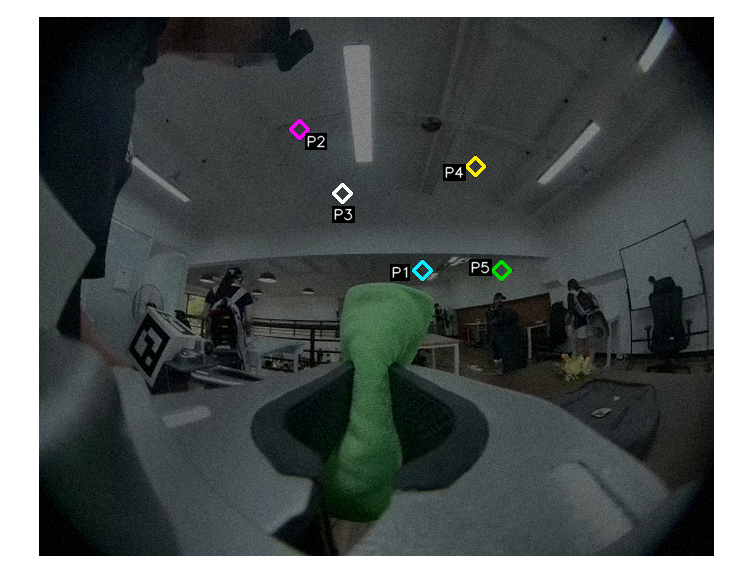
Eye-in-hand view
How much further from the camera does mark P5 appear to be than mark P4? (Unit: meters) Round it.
About 2.2 m further away.
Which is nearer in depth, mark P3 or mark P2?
Looks like mark P2.
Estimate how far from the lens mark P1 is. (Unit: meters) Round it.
That's 5.4 m.
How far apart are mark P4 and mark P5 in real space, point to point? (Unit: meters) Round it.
About 3.4 m apart.
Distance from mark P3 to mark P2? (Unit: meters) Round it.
It's about 1.3 m.
